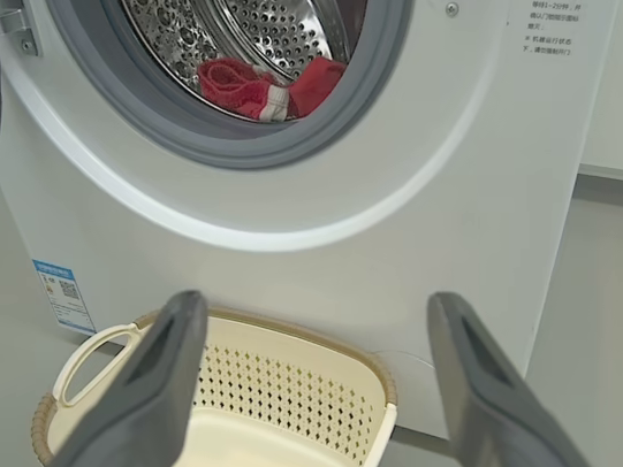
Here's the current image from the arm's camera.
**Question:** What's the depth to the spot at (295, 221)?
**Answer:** 19.5 inches

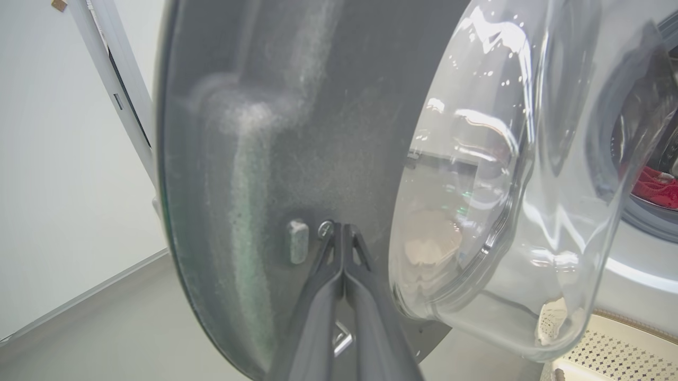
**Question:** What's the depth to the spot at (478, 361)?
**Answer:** 18.3 inches

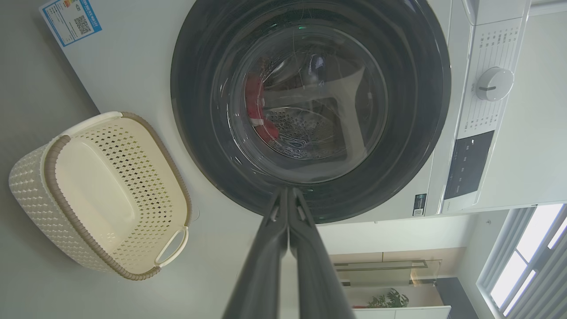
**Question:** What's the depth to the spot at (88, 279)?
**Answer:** 16.2 inches

